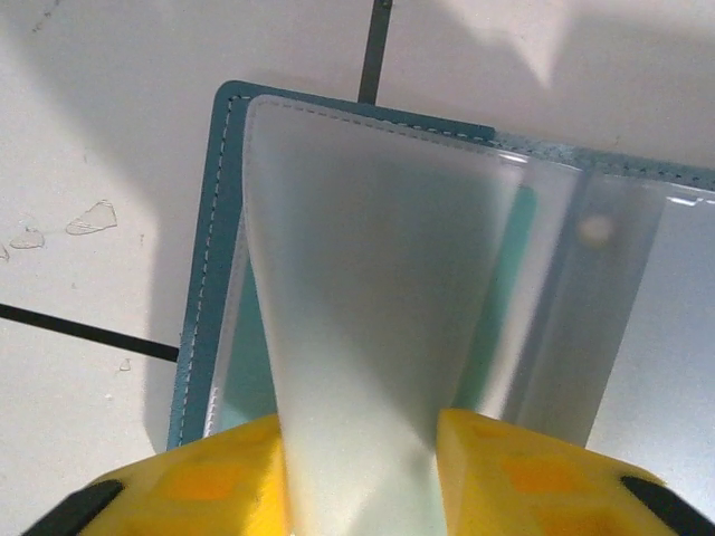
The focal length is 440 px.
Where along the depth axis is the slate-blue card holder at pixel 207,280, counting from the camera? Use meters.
0.106 m from the camera.
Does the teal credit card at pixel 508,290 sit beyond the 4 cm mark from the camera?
Yes.
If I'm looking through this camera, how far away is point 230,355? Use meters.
Estimated at 0.107 m.
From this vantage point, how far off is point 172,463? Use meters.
Looks like 0.070 m.
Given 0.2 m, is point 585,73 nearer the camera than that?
Yes.
